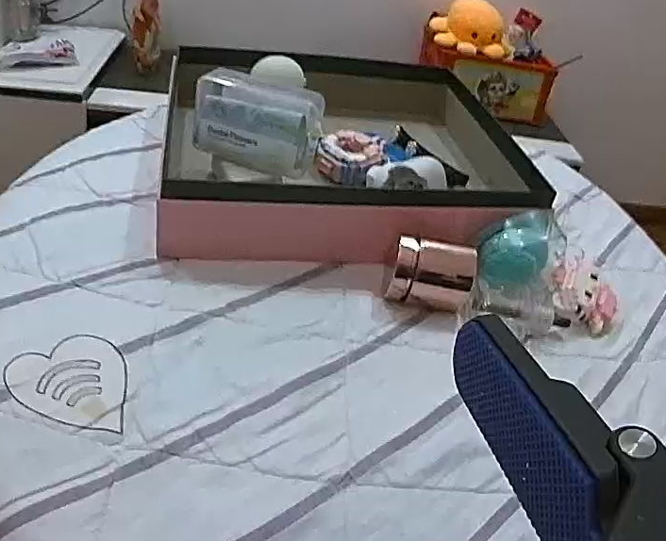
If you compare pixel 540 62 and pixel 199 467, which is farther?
pixel 540 62

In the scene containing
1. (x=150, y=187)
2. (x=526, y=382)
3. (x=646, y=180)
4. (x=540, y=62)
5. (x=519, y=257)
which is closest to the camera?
(x=526, y=382)

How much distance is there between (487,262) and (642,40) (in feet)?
5.173

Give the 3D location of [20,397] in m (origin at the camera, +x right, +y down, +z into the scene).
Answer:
(-0.152, 0.071, 0.259)

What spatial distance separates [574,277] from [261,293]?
0.702ft

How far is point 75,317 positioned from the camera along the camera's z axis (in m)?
0.307

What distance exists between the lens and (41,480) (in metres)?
0.232

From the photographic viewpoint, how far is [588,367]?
354mm

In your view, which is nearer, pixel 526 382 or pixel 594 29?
pixel 526 382

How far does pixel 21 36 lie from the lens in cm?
121.5

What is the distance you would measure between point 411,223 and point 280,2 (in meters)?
1.193

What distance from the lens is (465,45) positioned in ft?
4.185

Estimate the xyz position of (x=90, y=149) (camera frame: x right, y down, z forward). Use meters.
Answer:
(-0.199, -0.097, 0.440)

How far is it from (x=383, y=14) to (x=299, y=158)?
118.5 centimetres

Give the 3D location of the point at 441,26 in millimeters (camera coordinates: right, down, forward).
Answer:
(284, -572, 1309)

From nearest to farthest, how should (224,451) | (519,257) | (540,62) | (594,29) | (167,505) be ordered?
(167,505), (224,451), (519,257), (540,62), (594,29)

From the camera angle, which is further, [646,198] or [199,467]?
[646,198]

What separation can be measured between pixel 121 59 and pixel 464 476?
1337mm

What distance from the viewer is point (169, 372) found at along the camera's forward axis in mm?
296

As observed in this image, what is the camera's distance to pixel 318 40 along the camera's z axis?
144.5cm

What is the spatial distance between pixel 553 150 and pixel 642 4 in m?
0.641

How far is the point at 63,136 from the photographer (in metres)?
1.162

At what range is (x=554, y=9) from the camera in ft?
4.741
